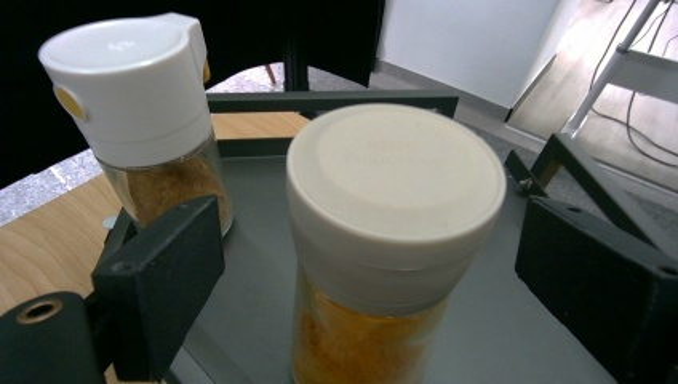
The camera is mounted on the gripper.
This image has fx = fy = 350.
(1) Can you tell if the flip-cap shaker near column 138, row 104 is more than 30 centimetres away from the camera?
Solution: nope
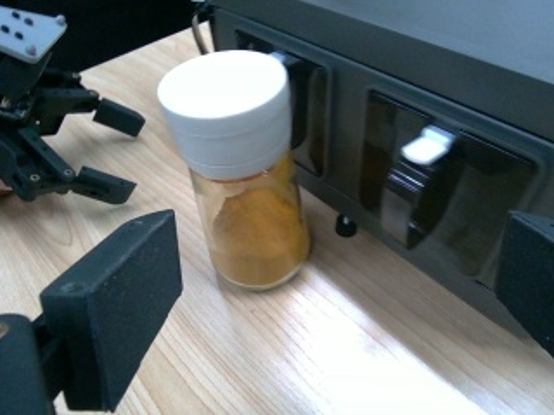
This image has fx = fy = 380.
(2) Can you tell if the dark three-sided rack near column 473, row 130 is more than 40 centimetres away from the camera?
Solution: nope
